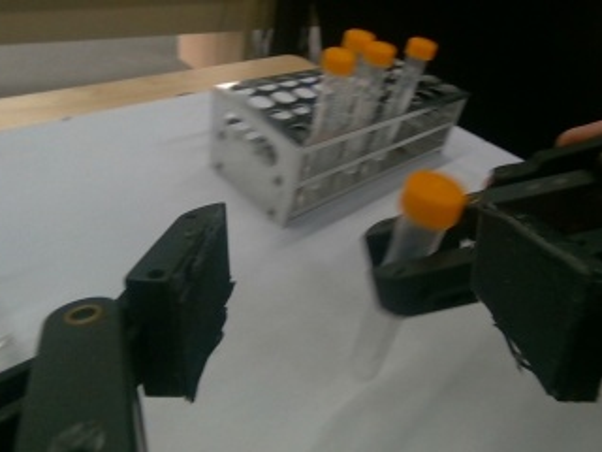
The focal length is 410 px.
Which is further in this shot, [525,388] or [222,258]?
[525,388]

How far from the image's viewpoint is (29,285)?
24.4 cm

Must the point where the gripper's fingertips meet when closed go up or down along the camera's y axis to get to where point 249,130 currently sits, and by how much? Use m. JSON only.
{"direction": "up", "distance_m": 0.076}

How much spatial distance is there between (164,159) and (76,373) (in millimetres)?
326

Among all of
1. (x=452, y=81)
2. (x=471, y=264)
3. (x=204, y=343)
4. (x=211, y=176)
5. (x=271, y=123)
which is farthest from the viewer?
(x=452, y=81)

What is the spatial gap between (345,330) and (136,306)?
0.658ft

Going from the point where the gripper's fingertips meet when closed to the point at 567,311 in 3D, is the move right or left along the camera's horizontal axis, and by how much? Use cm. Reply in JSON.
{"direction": "right", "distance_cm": 3.5}

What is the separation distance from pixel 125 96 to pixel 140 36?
1.231 m

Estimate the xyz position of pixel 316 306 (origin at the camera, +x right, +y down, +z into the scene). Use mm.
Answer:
(11, 52, 269)

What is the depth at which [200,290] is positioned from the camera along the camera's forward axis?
0.270 ft

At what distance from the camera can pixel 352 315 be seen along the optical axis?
0.267m

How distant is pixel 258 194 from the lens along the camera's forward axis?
0.326m

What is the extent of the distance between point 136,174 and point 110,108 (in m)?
0.156

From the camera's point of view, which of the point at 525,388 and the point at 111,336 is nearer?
the point at 111,336

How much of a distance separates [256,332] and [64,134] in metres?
0.261

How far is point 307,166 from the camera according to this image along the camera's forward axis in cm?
29.3

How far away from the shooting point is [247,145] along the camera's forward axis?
0.316 meters

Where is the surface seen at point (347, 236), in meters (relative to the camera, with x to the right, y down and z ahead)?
(0.037, 0.008, 0.325)

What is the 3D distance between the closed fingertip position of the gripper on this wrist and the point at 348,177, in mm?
243

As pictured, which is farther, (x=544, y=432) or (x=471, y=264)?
(x=544, y=432)

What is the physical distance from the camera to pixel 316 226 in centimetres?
32.8

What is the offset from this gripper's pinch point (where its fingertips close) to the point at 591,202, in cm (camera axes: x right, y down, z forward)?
(10.1, -1.1, 4.5)

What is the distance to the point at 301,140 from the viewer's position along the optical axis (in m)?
0.281

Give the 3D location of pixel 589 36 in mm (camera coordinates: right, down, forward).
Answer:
(605, -396, 834)

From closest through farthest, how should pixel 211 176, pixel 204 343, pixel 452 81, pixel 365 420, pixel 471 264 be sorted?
pixel 204 343, pixel 471 264, pixel 365 420, pixel 211 176, pixel 452 81

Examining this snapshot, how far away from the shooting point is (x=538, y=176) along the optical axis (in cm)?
17.0

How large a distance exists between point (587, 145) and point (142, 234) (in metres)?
0.266
